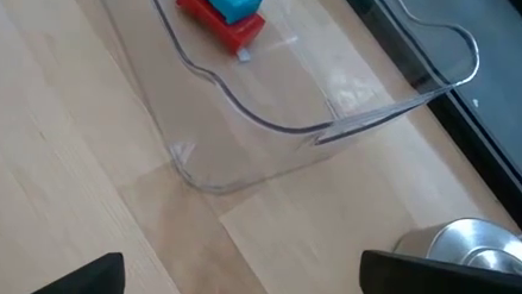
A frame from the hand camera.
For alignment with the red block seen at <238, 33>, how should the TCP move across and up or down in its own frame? 0.009 m to the right, 0.073 m up
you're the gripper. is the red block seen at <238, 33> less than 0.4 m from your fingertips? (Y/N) Y
